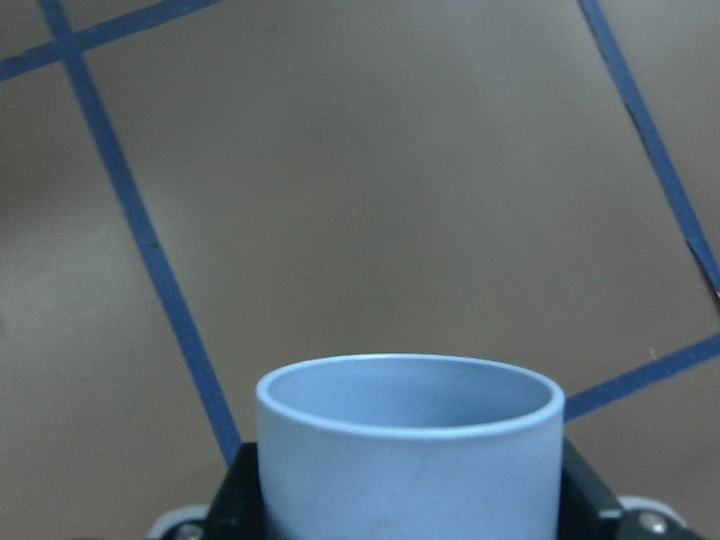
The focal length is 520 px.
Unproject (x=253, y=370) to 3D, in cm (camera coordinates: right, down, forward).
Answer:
(-4.9, 4.5, 23.9)

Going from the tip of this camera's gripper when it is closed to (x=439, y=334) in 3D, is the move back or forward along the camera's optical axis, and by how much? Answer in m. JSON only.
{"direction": "forward", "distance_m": 0.084}

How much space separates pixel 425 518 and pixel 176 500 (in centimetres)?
16.1

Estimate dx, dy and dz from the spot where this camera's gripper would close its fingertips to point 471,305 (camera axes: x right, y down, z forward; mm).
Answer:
(40, -42, 86)

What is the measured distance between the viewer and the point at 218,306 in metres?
0.240

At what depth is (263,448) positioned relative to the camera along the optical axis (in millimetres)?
134

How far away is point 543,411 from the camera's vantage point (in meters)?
0.177

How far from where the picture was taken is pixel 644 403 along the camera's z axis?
9.77 inches

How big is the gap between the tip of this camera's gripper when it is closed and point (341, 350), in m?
0.087

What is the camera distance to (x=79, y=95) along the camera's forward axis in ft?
0.796

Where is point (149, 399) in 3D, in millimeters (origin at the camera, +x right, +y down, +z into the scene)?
(-96, 58, 236)

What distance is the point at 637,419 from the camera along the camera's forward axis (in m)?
0.248

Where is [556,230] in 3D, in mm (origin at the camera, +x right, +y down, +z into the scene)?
(93, -20, 250)

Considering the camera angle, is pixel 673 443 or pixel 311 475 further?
pixel 673 443

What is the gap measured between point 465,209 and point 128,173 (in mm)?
158

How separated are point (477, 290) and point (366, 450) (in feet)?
0.470

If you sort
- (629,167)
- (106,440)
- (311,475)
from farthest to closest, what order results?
1. (629,167)
2. (106,440)
3. (311,475)

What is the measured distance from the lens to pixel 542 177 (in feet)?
0.825

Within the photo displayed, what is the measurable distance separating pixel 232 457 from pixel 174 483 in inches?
1.10

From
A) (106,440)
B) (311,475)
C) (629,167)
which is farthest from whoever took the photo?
(629,167)

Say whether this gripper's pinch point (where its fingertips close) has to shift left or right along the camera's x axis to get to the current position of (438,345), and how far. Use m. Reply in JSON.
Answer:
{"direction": "right", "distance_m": 0.024}

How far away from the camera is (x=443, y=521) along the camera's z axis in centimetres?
11.7

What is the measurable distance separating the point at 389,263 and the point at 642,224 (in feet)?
0.410

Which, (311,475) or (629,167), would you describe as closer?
(311,475)

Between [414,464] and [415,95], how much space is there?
18.6cm

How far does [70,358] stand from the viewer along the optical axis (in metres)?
0.235
